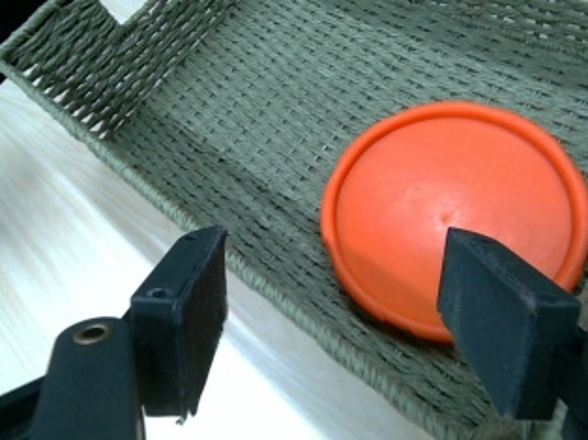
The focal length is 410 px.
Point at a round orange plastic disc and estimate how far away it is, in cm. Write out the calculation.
Pixel: (455, 163)
Endpoints: (333, 266), (572, 163)
Span in the image = √((572 - 333)² + (266 - 163)²) = 260 px
Actual span ≈ 14.7 cm
Distance = focal length · actual span / span in the image = 410 · 14.7 / 260 = 23.2 cm
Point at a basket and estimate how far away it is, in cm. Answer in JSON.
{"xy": [218, 94], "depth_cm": 36.4}
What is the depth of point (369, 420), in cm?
23.1
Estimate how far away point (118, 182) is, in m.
0.370
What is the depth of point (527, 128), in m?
0.241
